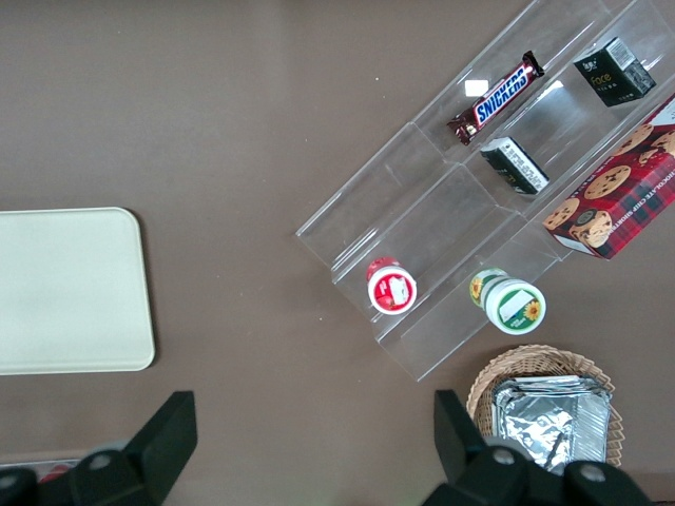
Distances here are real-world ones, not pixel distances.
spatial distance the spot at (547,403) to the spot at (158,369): 58.5 cm.
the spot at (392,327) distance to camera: 61.4 cm.
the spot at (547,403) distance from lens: 59.4 cm.
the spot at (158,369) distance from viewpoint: 66.4 cm.
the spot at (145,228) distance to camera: 62.2 cm.
